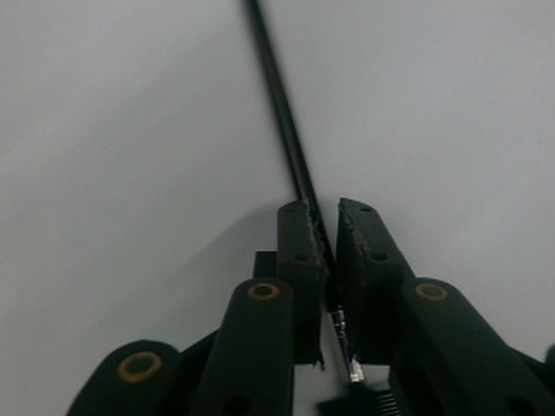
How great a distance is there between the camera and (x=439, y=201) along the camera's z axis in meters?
0.112

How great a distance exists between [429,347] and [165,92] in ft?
0.342

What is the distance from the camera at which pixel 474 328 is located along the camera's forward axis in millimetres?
60

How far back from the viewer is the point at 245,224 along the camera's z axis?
0.114 m

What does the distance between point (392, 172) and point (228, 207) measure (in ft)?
0.168

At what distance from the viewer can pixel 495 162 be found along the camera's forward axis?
0.113 metres

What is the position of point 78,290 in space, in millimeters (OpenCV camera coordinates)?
(-59, 25, 114)

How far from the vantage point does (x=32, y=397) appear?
0.362ft

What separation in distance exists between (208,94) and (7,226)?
2.92 inches

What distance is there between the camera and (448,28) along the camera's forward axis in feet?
0.390

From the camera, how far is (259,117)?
11.8cm

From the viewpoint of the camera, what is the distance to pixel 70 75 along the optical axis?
123 millimetres

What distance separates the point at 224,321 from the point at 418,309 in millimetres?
34

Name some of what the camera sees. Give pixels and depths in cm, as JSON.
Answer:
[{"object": "thin black brush wand", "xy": [285, 122], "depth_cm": 11.7}]

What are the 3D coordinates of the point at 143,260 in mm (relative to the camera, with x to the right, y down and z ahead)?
(-40, 16, 114)
